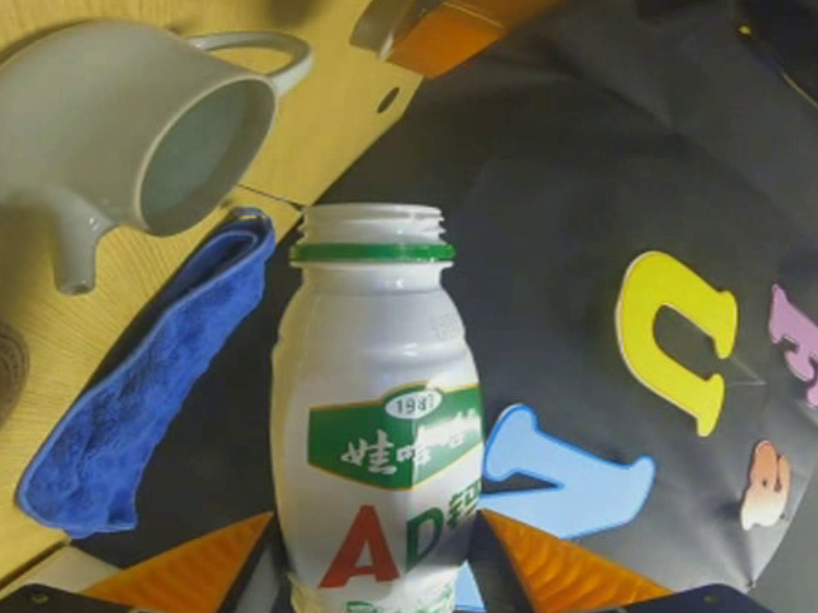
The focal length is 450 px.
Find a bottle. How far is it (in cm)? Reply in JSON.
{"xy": [374, 368], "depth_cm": 10.1}
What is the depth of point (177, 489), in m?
0.460
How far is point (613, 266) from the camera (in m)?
0.514
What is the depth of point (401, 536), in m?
0.111
